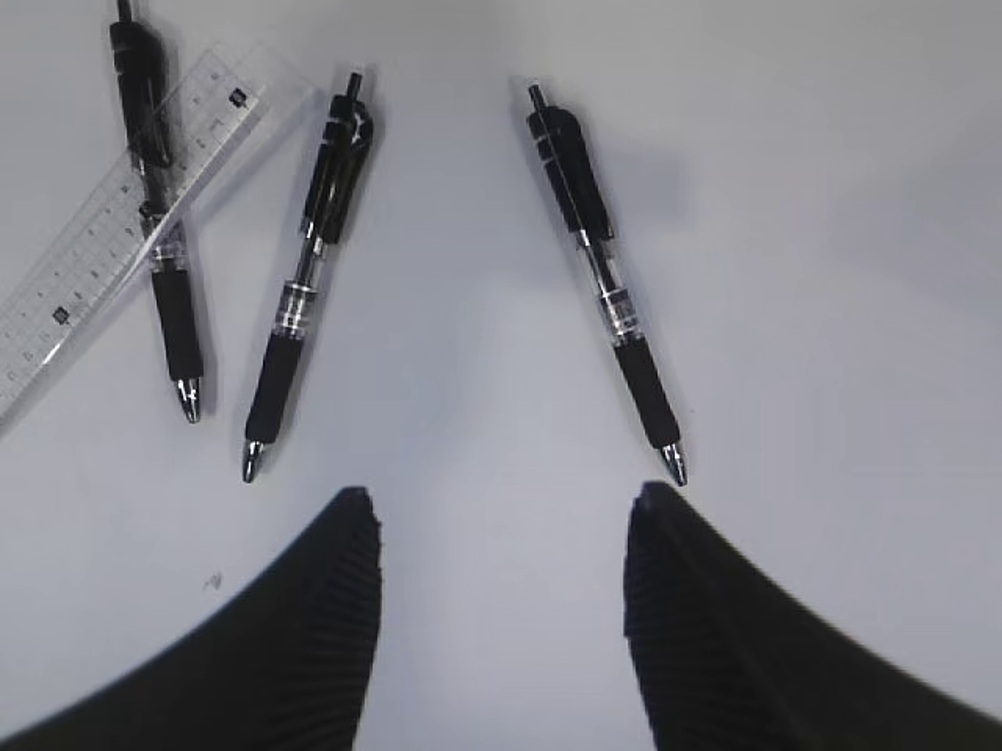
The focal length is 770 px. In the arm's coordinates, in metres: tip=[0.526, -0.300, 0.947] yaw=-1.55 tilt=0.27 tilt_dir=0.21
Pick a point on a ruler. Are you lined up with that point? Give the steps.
Ruler: at (213, 108)
Spot straight below the gripper: (510, 345)
Gap right in the image ≈ -0.099 m
Gap up in the image ≈ 0.081 m
Image right, in the arm's axes = (cos(yaw), sin(yaw)) = (cos(-1.55), sin(-1.55)) = (0.021, -1.000)
Image up, in the arm's axes = (-sin(yaw), cos(yaw)) = (1.000, 0.021)
Move = gap right × image right + gap up × image up = -0.099 × (0.021, -1.000) + 0.081 × (1.000, 0.021) = (0.079, 0.101) m
Target = tip + move = (0.526, -0.300) + (0.079, 0.101) = (0.605, -0.199) m
Distance to move = √(0.079² + 0.101²) = 0.128 m
Lined up (within 0.02 m)? 0.128 ≥ 0.02, so no
